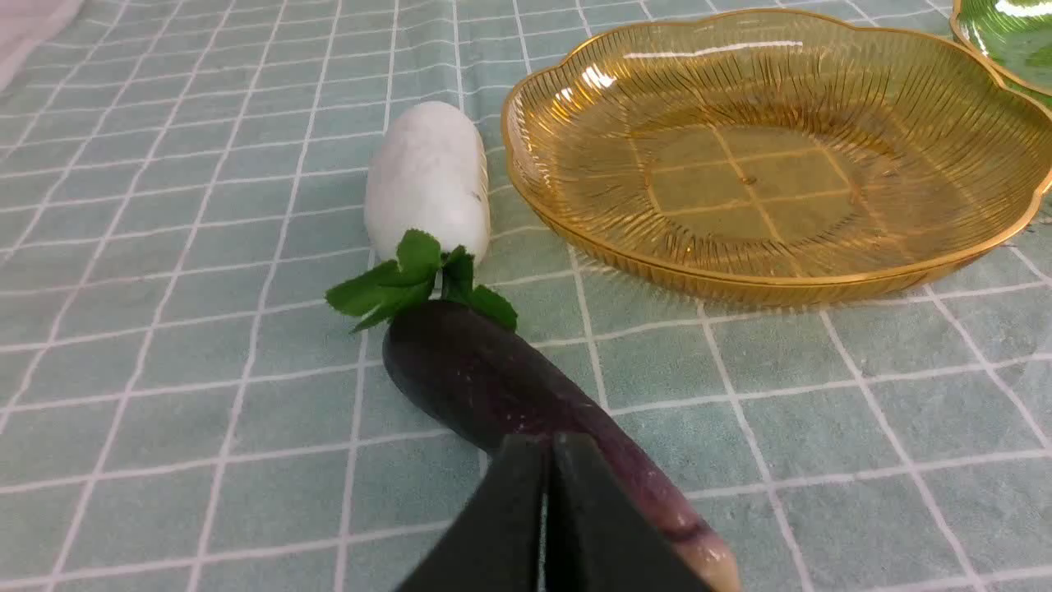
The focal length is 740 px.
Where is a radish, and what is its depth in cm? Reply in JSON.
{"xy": [425, 183], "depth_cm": 31.1}
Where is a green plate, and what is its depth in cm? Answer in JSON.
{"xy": [1003, 27], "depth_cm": 43.9}
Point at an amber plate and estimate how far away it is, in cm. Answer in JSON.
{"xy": [783, 157], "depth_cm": 39.3}
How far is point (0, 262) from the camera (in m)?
0.379
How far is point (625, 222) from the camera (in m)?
0.362
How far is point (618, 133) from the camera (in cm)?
41.6
